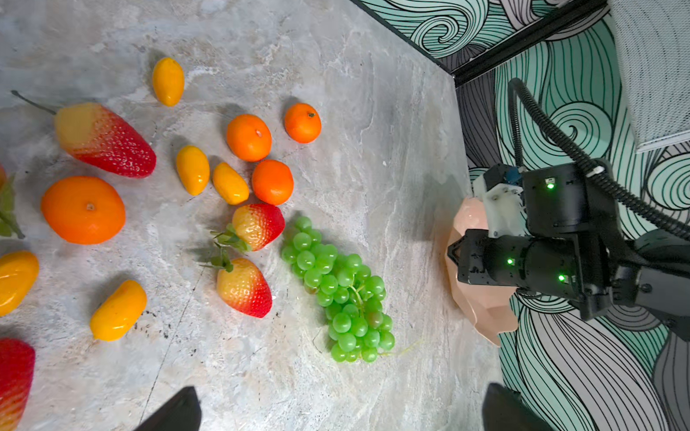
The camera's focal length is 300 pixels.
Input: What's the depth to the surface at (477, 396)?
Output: 53.0cm
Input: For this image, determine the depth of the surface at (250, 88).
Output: 32.7cm
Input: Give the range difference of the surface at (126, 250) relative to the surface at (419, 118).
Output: -35.1cm
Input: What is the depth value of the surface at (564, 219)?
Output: 25.9cm
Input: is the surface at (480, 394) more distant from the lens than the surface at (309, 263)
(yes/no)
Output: yes
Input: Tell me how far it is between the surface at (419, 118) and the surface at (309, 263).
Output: 39.6cm
